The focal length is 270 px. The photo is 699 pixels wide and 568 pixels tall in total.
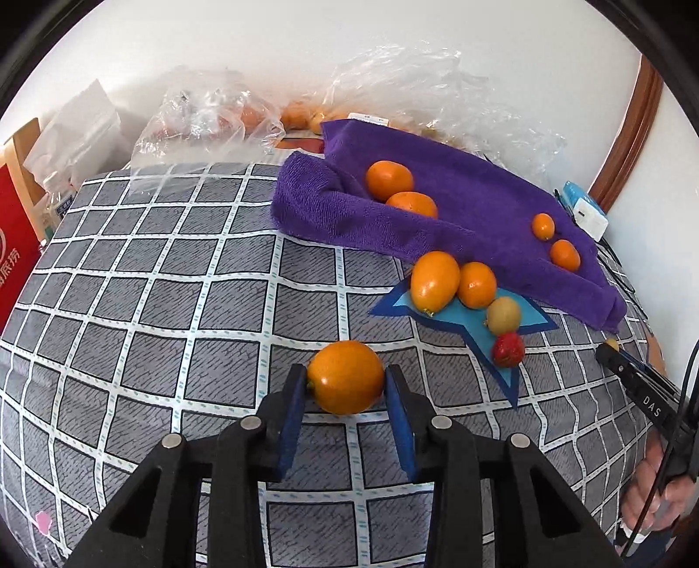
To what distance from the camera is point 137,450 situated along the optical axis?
84 mm

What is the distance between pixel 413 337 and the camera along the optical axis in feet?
0.488

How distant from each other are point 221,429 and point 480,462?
10.5 centimetres

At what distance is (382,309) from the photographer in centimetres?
16.2

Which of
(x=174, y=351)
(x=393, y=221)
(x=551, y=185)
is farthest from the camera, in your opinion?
(x=551, y=185)

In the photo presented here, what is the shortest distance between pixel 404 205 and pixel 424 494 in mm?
173

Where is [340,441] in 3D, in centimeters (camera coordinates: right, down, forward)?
(-0.2, 6.3, 11.1)

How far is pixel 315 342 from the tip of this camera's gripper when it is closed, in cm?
2.3

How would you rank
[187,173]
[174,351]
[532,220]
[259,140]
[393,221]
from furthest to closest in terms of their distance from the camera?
[532,220]
[259,140]
[187,173]
[393,221]
[174,351]

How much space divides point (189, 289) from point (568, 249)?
0.352 m

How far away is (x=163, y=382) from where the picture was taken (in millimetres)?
110

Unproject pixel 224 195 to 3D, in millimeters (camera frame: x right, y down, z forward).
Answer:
(-102, -91, 199)

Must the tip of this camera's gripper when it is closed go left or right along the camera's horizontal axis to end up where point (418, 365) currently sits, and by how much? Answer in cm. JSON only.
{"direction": "right", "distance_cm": 3.9}

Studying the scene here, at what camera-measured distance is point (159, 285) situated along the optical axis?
141 mm

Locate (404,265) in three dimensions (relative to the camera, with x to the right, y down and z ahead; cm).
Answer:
(4.2, -2.7, 18.9)

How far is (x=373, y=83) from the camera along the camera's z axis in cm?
30.3

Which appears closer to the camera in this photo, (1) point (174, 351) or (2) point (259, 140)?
(1) point (174, 351)

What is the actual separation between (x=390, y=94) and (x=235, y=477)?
1.496 feet

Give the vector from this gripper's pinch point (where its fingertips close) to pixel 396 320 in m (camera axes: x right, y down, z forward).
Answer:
(0.031, -0.024, 0.026)

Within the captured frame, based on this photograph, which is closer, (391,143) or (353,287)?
(353,287)

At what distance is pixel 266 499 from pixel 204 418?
0.046 m

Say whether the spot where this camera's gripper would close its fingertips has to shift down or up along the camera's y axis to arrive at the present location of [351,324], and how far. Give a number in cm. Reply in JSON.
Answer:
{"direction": "up", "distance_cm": 2.3}

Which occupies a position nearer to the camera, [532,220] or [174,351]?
[174,351]

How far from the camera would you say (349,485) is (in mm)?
98

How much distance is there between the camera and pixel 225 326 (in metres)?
0.133

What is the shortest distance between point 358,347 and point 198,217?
16.2 centimetres

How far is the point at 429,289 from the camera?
0.154 meters
